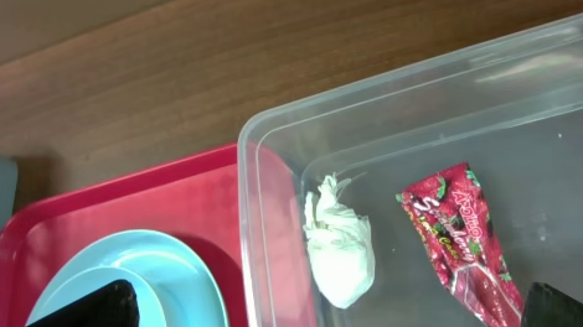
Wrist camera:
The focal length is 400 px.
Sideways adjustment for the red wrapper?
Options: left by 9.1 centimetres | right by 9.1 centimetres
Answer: right by 9.1 centimetres
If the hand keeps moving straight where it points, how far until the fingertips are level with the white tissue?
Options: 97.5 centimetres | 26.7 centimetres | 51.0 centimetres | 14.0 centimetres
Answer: 14.0 centimetres
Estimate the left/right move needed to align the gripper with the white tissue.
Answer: right by 0.8 centimetres
